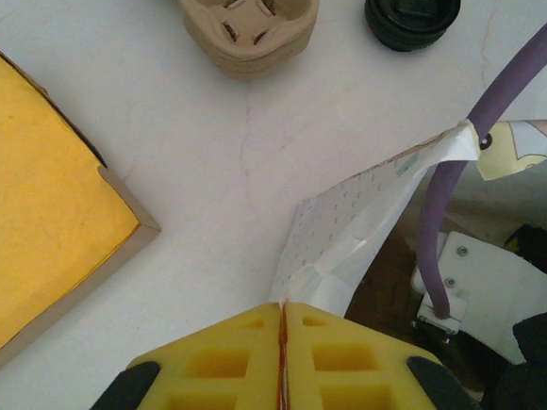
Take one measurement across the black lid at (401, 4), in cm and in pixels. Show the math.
Real size ≈ 9.3 cm
Edges: (365, 4), (459, 4)
Size in pixels = 459 - 365 = 94 px
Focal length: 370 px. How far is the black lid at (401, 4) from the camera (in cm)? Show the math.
Distance from the camera = focal length * real size / size in pixels = 370 * 9.3 / 94 = 36.6 cm
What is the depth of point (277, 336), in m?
0.073
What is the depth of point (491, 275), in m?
0.206
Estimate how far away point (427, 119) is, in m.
0.381
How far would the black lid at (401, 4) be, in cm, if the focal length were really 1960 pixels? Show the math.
Distance from the camera = focal length * real size / size in pixels = 1960 * 9.3 / 94 = 193.9 cm
